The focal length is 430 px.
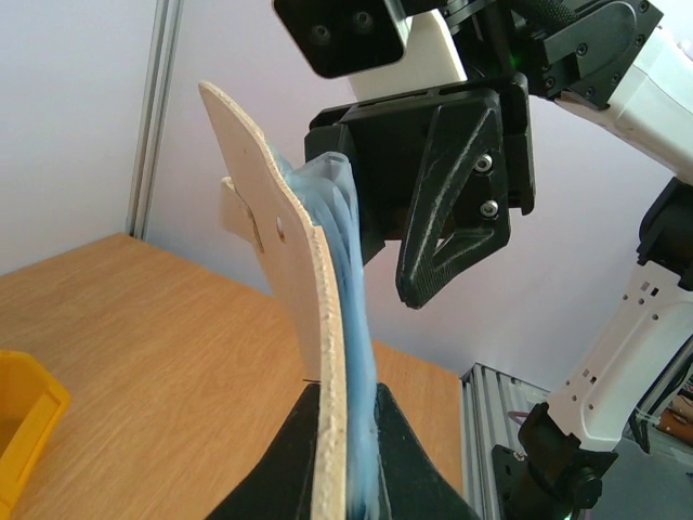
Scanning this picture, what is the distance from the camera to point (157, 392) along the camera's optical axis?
0.509m

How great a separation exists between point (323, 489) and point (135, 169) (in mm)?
865

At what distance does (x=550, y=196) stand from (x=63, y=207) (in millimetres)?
791

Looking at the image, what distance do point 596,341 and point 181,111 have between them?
74.2 centimetres

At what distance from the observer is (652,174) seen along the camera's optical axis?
648 millimetres

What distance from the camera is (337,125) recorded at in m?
0.189

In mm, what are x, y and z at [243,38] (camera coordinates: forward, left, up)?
(710, 168, 368)

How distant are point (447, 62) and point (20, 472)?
439mm

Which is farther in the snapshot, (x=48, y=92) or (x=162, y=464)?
(x=48, y=92)

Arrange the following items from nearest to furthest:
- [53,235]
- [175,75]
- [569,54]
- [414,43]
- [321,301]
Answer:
[321,301] < [414,43] < [569,54] < [53,235] < [175,75]

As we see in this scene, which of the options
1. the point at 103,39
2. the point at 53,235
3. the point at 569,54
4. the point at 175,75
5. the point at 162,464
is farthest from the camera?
the point at 175,75

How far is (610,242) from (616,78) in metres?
0.530

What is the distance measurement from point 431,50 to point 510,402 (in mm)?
696

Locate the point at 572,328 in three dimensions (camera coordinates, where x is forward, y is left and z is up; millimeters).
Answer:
(756, -412, -129)

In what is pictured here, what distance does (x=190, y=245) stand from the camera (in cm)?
85.7

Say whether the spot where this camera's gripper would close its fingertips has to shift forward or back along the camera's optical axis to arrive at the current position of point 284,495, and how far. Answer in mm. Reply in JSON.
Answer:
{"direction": "back", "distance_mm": 40}

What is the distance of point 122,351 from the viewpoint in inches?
21.72

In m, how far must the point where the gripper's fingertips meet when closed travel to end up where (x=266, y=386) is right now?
0.516

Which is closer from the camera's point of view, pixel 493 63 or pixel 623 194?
pixel 493 63

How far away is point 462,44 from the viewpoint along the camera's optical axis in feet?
0.774

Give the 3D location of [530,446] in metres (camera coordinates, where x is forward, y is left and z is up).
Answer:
(0.480, -0.213, -0.217)

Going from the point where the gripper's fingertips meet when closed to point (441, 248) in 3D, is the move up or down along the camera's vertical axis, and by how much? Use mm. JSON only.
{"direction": "up", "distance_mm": 37}

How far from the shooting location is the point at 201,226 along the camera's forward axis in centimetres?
83.9

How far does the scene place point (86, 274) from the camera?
673 millimetres

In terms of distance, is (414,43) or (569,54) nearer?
(414,43)

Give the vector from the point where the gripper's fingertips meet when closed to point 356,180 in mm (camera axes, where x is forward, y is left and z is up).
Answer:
(96, -6, 68)

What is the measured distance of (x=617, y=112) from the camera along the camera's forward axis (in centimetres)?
26.7
